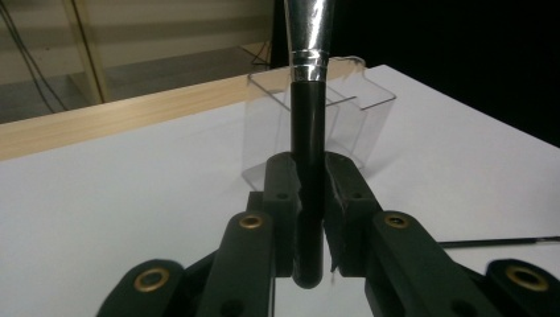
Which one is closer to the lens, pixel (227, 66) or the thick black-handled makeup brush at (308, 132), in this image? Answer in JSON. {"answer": "thick black-handled makeup brush at (308, 132)"}
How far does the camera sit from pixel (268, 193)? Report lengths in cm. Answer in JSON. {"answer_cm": 7.1}
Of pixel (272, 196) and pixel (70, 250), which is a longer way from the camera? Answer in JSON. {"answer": "pixel (70, 250)"}
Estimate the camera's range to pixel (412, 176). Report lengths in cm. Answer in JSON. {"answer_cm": 31.0}
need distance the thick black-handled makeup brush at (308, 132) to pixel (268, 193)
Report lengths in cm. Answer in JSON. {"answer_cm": 2.4}
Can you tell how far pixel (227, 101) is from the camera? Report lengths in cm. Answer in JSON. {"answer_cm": 41.6}
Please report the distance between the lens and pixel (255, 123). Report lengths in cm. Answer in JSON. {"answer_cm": 22.1}
